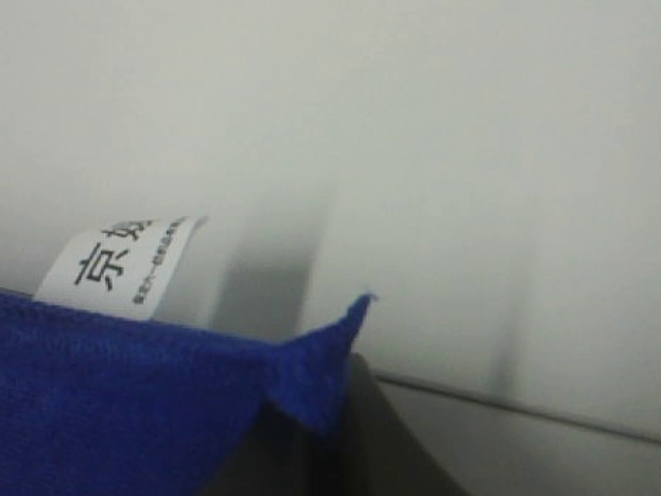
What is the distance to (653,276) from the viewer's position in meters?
0.156

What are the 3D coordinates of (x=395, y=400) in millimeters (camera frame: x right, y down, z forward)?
(14, 33, 156)

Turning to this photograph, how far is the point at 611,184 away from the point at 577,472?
0.066 meters

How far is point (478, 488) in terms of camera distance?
14.5 centimetres

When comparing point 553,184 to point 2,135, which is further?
point 2,135

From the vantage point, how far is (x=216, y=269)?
0.180 metres

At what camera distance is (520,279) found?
6.36 inches

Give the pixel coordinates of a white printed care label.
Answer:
(120,266)

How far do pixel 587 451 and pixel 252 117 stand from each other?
0.120 metres

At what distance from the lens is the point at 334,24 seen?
0.683 feet

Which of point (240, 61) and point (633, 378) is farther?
point (240, 61)

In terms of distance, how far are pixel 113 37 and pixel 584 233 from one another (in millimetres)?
156

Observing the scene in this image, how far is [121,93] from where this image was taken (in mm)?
214

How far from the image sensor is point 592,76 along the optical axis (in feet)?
0.595

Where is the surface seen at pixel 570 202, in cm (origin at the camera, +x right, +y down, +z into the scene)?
(5.6, -1.1, 16.7)

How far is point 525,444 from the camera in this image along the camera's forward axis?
0.481 feet

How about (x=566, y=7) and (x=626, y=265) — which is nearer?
(x=626, y=265)

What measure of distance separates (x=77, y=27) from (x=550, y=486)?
19.5 cm
